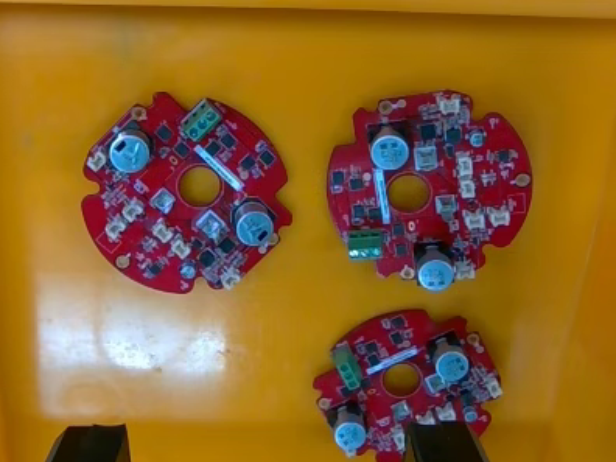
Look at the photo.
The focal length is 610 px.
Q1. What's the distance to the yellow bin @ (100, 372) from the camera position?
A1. Its depth is about 32.0 centimetres.

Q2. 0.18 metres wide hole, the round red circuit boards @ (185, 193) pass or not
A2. Yes

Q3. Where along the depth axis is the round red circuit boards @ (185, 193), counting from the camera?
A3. 28.1 centimetres.

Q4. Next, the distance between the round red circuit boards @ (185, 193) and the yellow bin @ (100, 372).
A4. Looks like 11.6 centimetres.

